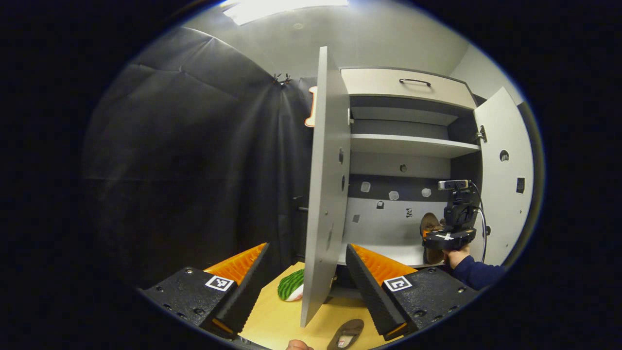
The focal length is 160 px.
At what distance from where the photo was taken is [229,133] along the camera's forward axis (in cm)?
53.8

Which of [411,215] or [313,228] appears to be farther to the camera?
[411,215]

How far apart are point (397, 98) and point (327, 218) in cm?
46.9

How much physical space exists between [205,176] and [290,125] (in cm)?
63.4

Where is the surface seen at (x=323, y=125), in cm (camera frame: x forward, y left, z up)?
(19.1, -1.7, 7.6)

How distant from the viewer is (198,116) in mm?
384

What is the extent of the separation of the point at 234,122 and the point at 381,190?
0.689 meters

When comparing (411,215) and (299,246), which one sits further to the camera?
(299,246)

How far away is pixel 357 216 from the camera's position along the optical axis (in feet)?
2.075

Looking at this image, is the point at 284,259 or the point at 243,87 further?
the point at 284,259

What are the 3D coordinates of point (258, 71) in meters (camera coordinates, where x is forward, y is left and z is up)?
(0.648, 0.296, 0.677)

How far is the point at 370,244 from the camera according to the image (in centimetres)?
57.9

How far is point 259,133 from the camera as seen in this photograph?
73.0 cm

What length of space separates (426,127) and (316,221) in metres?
0.683

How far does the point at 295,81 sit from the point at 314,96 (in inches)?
10.04

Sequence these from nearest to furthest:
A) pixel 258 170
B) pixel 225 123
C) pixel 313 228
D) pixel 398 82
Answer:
pixel 313 228, pixel 398 82, pixel 225 123, pixel 258 170

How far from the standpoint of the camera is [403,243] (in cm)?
51.4

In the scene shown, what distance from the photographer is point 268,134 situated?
2.680 ft

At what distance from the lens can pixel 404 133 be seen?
565mm

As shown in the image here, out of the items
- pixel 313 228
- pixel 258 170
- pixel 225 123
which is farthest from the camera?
pixel 258 170

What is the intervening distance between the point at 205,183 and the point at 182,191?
100 mm

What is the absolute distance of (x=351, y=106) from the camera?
1.682 feet

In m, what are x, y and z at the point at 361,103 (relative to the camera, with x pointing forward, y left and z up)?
(0.475, -0.180, 0.297)
